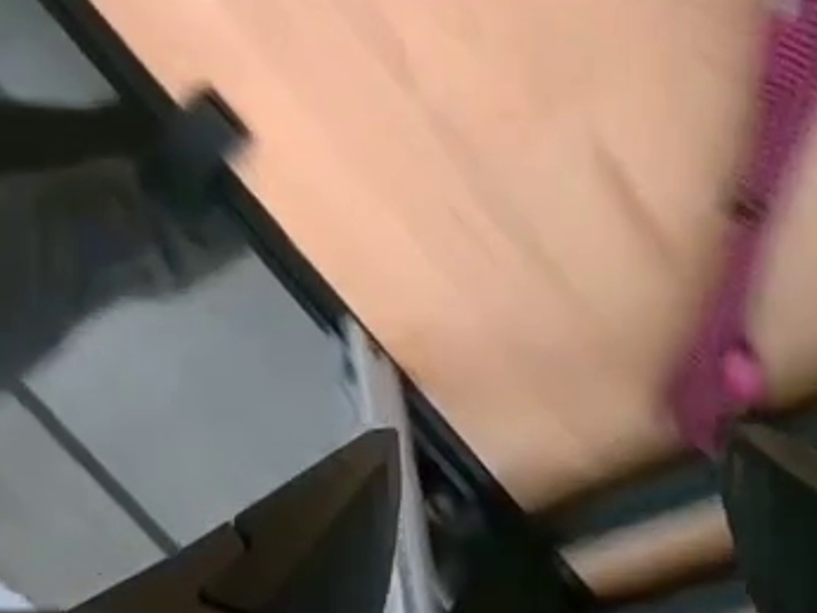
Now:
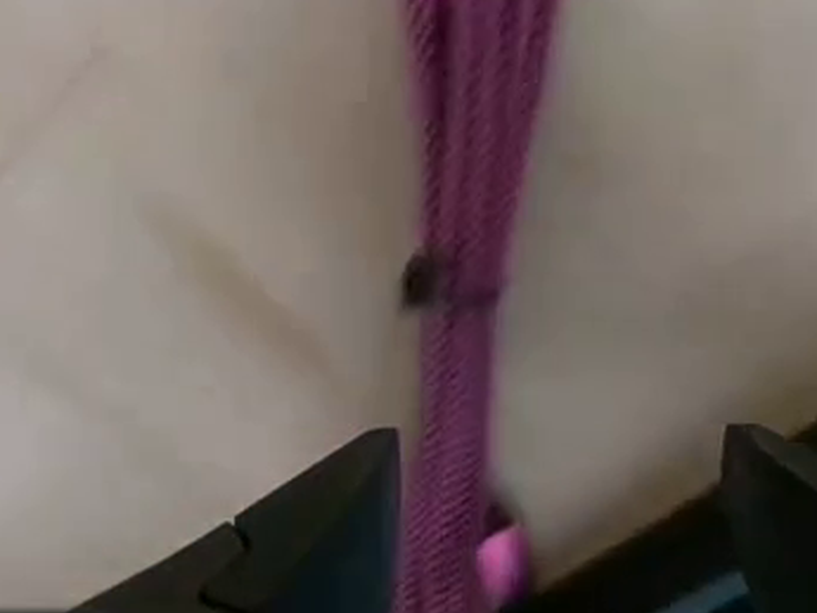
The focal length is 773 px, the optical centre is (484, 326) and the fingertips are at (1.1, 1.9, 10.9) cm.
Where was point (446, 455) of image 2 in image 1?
[723, 305]
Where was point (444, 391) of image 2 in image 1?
[736, 270]
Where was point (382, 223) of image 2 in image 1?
[716, 168]
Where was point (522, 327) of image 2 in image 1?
[786, 241]
